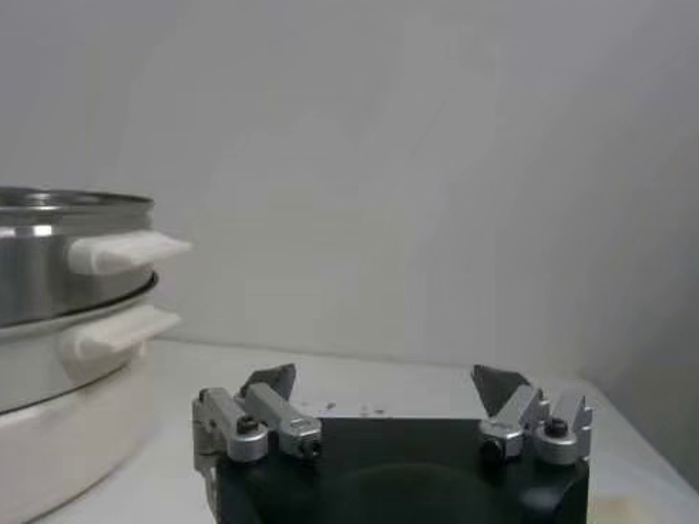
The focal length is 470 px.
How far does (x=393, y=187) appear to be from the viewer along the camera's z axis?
0.626 m

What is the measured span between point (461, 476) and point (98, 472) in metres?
0.337

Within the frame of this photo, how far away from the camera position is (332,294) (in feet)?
2.180

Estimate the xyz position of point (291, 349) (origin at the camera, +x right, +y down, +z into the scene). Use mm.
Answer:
(-85, 128, 685)

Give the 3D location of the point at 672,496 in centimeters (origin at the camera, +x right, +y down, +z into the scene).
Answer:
(27.9, 20.2, 38.9)

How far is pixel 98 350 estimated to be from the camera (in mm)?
318

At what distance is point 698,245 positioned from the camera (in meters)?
0.580

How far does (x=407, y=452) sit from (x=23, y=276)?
0.871 feet

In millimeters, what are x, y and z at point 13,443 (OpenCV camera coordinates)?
(-214, 116, 301)

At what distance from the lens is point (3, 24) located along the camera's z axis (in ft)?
2.184

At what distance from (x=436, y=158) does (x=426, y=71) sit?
10.9 cm

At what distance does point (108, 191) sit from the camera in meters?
0.686

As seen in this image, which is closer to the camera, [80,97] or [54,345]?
[54,345]

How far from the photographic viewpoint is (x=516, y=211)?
60.6 cm

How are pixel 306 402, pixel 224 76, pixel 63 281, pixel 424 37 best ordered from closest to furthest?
pixel 63 281 < pixel 306 402 < pixel 424 37 < pixel 224 76

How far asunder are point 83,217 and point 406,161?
0.406 m

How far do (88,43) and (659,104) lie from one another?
755 mm

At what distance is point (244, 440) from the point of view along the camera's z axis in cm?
14.3

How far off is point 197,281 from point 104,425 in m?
0.343

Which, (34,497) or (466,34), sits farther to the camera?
(466,34)

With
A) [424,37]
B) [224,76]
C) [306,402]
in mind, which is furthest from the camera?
[224,76]

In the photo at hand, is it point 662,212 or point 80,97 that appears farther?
point 80,97

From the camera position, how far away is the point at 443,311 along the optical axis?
64.6cm
